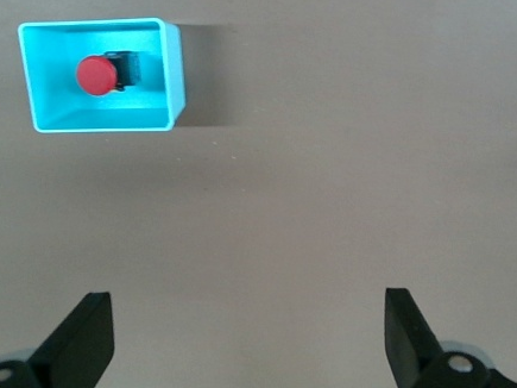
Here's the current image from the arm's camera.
Operator: What is the lateral distance, with direction, from the gripper tips to the red button at x=96, y=75 in centimetres? Round it. Tell me briefly.
Robot: Something like 17 cm left.
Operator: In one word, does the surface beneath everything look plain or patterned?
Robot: Plain
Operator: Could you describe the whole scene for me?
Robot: A bright blue rectangular bin sits on a plain greyish surface, with a round red-topped object with a black body inside it. Two black gripper fingers reach in from the lower corners of the view. The rest of the surface is mostly empty, apart from a shadow beside the bin.
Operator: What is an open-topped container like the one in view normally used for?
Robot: Holding or storing small items
Operator: Would the cyan bin at x=171, y=74 remain out ahead of the end effector after it moves 50 cm forward?
Robot: No.
Operator: What left/right and up/down correction puts the cyan bin at x=171, y=74 dead ahead of the jaws in centimetres? Round it. Answer in a sentence.
Robot: Translate 10 cm left and 9 cm up.
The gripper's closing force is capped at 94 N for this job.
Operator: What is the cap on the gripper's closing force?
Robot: 94 N
